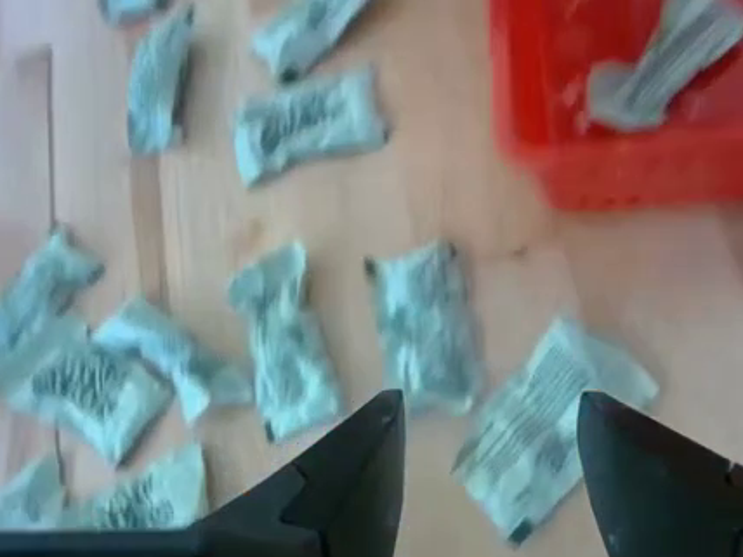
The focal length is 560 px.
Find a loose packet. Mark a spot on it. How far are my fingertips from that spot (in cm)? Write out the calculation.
Where the fingertips would meet: at (494, 415), depth ~ 11.0 cm
Loose packet: at (539, 427), depth ~ 15.9 cm
Forward = object depth - fingertip depth = 15.9 - 11.0 = 4.9 cm
Right of the fingertips ~ 1.7 cm
Down from the fingertips ~ 1.2 cm
Total distance = sqrt(forward**2 + right**2 + down**2) = sqrt(4.9**2 + 1.7**2 + 1.2**2) = 5.3 cm
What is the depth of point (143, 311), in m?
0.181
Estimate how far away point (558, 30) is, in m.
0.189
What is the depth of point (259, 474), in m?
0.170
